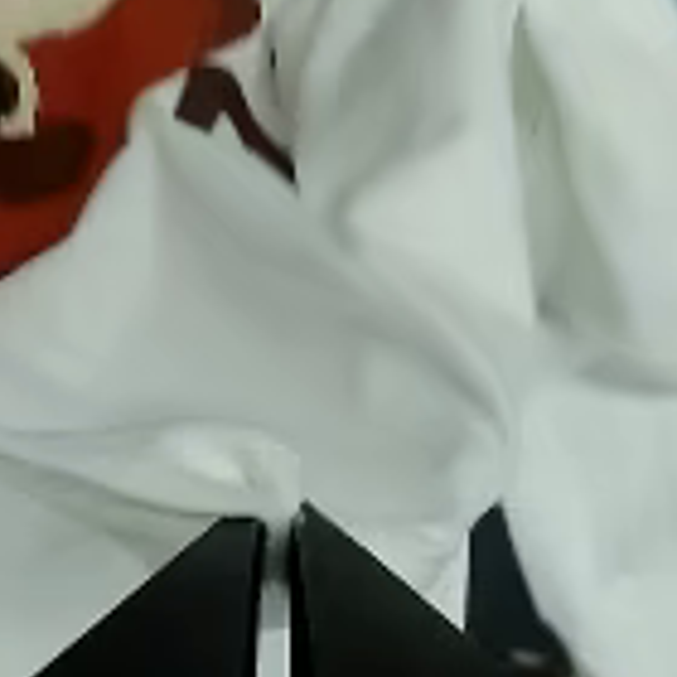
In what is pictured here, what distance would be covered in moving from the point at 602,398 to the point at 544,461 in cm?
3.0

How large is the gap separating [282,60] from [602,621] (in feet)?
0.724

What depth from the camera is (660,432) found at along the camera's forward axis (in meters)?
0.394

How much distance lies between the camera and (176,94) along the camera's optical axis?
34.4cm

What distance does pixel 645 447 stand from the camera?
394 mm

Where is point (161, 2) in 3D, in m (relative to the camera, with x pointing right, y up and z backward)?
(-0.054, 0.103, -0.341)

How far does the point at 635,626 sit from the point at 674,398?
0.269 feet

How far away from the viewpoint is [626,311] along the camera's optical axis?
0.367 m

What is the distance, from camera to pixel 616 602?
0.394 m

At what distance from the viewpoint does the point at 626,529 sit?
1.296 ft

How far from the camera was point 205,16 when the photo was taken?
0.344m

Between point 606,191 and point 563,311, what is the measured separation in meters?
0.046

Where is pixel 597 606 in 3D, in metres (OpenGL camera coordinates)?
(0.091, -0.095, -0.392)

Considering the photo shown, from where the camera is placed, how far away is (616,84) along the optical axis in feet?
1.125

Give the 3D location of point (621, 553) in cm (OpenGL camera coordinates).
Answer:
(10.0, -7.6, -39.5)

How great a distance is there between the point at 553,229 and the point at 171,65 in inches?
5.23

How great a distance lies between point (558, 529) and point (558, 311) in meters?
0.076

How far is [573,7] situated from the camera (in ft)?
1.096
